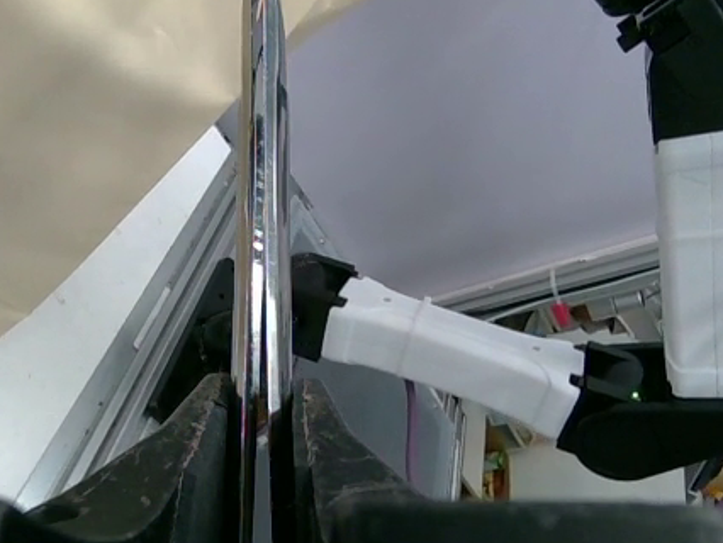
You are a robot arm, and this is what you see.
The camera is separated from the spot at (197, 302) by 61.3cm.
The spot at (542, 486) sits 262.4cm from the camera.
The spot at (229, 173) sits 73.2cm from the camera.
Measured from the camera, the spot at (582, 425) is 48.0cm away.
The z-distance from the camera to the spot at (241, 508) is 10.5cm.
